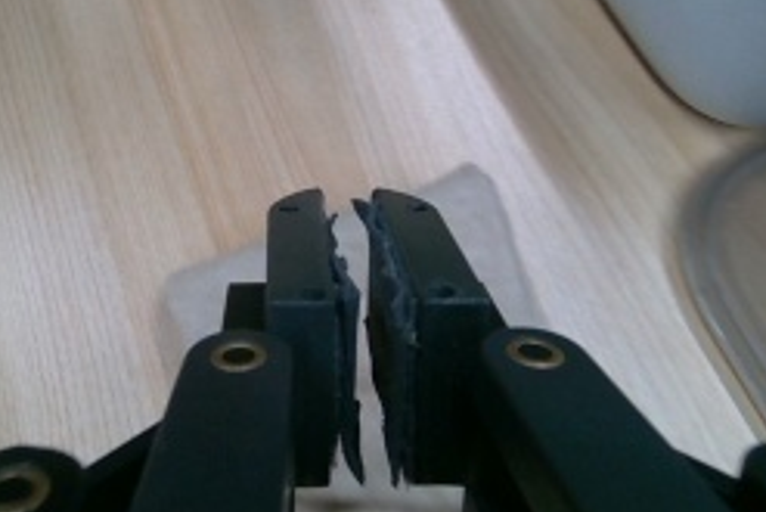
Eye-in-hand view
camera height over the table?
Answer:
It's 17.8 cm up.
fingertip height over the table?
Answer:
I'd estimate 7.0 cm.
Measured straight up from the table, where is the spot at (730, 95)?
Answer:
It's 1.9 cm up.
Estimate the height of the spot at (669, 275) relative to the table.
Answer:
It's 0.0 cm up.
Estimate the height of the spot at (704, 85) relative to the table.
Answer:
It's 1.6 cm up.
